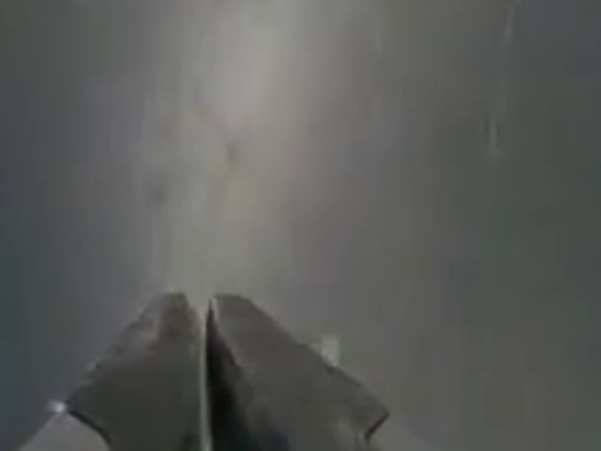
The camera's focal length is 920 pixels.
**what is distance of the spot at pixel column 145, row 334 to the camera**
The camera is 9.0 cm from the spot at pixel column 145, row 334.

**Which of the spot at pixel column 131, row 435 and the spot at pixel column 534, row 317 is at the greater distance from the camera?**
The spot at pixel column 534, row 317 is the farther one.

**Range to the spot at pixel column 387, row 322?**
It's roughly 22.9 cm from the lens.

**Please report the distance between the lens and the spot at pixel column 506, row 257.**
Roughly 23.8 cm from the viewpoint.

